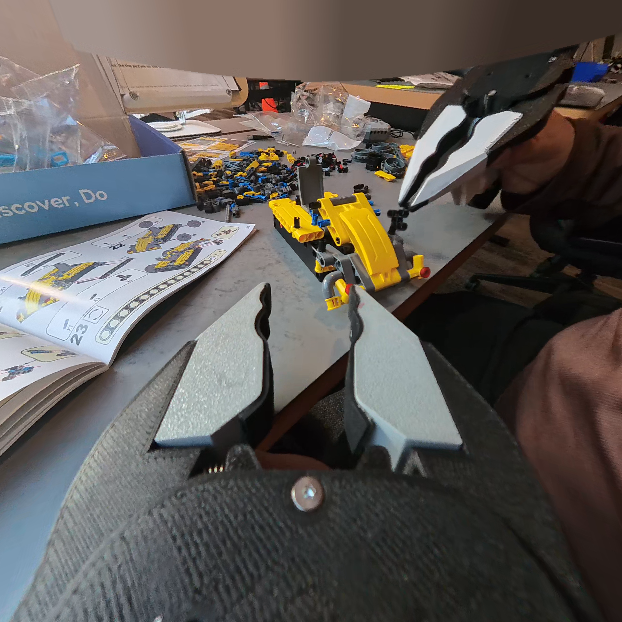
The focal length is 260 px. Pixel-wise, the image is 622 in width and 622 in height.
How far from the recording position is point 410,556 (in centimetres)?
4.2

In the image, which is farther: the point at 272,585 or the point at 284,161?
the point at 284,161

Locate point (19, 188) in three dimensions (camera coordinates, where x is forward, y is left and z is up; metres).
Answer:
(0.218, 0.243, 0.102)

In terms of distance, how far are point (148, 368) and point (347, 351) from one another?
11.8cm

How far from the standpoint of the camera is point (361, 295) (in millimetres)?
119

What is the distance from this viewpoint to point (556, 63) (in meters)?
0.199

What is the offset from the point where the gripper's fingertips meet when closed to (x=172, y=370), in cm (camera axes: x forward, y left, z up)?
(-7.2, 4.3, -3.3)

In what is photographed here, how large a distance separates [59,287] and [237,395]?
189mm

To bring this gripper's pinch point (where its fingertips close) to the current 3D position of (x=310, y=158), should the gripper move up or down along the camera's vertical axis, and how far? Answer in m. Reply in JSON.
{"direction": "up", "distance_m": 0.114}

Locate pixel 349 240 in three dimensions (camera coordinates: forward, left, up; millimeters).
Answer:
(187, -27, 51)

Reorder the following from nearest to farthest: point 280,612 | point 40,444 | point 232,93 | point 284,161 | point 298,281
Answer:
point 280,612, point 40,444, point 298,281, point 284,161, point 232,93

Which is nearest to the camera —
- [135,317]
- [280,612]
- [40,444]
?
[280,612]

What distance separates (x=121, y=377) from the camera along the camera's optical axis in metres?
0.147

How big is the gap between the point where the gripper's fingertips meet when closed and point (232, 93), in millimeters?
626

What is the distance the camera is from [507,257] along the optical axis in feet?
4.948

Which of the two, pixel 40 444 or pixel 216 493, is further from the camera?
pixel 40 444

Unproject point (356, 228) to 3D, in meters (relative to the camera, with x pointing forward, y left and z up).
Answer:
(0.180, -0.031, 0.057)

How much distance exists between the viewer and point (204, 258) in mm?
230

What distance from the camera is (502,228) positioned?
1765 millimetres

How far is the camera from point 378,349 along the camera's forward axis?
0.089 m

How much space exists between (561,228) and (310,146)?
0.792 metres

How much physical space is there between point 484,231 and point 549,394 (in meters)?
0.191

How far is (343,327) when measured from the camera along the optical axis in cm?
18.0

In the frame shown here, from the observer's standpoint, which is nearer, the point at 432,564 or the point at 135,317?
the point at 432,564

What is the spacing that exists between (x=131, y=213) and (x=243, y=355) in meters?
0.282

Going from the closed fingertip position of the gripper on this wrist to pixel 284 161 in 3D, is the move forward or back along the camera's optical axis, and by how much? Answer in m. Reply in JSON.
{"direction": "forward", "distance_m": 0.307}
